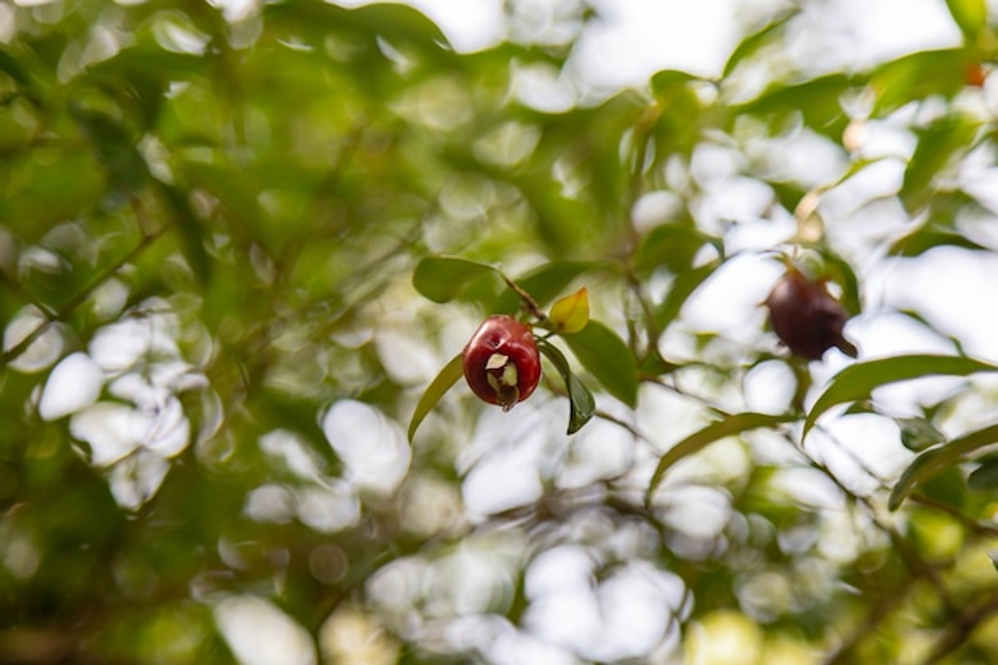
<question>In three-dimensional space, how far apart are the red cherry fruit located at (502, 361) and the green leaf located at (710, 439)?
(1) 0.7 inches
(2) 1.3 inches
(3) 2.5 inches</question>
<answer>(3) 2.5 inches</answer>
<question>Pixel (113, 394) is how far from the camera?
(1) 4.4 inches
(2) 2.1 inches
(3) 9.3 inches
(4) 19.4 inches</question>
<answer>(4) 19.4 inches</answer>
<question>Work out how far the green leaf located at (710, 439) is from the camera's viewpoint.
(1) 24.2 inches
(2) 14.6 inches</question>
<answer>(2) 14.6 inches</answer>
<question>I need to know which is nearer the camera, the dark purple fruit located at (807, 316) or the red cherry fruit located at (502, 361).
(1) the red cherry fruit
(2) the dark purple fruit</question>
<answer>(1) the red cherry fruit</answer>
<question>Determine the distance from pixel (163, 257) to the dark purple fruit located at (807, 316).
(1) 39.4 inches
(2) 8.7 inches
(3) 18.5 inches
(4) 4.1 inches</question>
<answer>(2) 8.7 inches</answer>
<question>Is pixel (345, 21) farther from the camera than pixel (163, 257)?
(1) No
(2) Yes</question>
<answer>(1) No</answer>
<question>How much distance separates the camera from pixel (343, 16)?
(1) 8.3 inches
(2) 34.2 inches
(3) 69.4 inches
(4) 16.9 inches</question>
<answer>(4) 16.9 inches</answer>
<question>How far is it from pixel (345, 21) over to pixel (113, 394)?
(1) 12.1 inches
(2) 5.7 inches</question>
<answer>(2) 5.7 inches</answer>
